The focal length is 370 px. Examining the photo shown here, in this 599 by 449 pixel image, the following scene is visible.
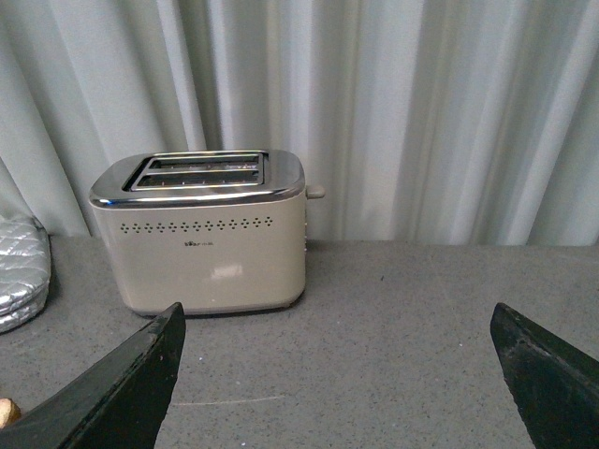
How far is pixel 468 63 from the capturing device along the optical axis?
1.766ft

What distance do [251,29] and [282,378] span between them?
47.6 cm

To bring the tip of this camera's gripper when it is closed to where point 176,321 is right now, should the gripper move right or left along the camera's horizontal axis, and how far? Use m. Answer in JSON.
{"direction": "left", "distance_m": 0.039}

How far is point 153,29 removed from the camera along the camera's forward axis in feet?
1.730

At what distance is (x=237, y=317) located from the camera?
1.653 feet

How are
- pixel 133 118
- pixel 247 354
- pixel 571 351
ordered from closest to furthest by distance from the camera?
pixel 571 351, pixel 247 354, pixel 133 118

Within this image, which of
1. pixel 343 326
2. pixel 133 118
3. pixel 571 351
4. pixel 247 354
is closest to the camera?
pixel 571 351

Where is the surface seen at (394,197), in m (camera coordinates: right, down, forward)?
(0.158, -0.053, 0.625)

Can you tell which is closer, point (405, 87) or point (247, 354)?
point (247, 354)

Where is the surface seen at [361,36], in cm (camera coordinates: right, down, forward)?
(8.9, -27.9, 53.5)

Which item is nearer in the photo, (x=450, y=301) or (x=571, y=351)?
(x=571, y=351)

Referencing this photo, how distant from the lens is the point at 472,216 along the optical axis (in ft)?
2.094

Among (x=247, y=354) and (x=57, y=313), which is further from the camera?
(x=57, y=313)

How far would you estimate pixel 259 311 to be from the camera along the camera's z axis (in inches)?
20.22

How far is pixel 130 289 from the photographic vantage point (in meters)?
0.467

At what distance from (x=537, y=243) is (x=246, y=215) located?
1.842ft

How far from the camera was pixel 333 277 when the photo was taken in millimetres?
577

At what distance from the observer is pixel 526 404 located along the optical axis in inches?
3.38

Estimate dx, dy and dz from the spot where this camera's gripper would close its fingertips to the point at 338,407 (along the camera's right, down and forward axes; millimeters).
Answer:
(32, 163, 285)

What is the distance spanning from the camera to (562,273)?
581mm

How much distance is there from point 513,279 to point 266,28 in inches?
21.00

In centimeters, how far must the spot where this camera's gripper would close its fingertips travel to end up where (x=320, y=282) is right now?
47.0

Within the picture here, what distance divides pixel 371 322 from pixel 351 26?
1.362 ft

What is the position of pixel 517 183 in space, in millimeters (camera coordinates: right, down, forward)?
(363, -76, 619)

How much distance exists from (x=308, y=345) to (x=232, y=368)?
0.309 ft

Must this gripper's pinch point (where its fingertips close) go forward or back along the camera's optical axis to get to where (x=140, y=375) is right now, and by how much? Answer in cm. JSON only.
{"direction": "back", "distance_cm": 2.5}

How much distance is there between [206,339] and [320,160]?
32.9cm
